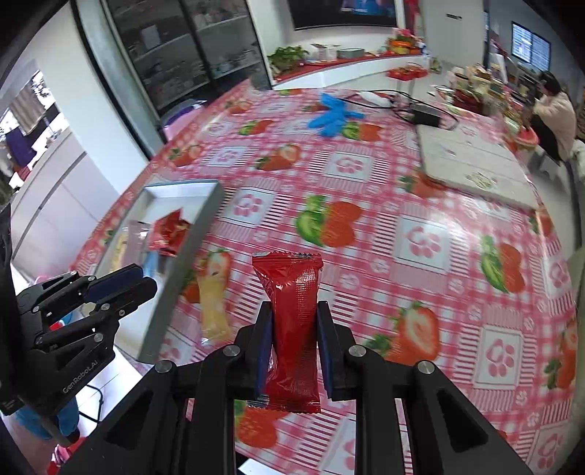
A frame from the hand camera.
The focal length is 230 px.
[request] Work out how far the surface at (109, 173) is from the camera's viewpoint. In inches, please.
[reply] 35.9 inches
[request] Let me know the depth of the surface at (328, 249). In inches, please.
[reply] 10.4 inches
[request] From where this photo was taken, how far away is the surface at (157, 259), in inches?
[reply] 10.9 inches
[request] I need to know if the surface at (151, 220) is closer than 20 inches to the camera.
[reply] Yes
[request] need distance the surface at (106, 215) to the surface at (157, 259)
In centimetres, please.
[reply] 21.1 centimetres
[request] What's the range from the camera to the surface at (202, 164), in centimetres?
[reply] 42.9 centimetres
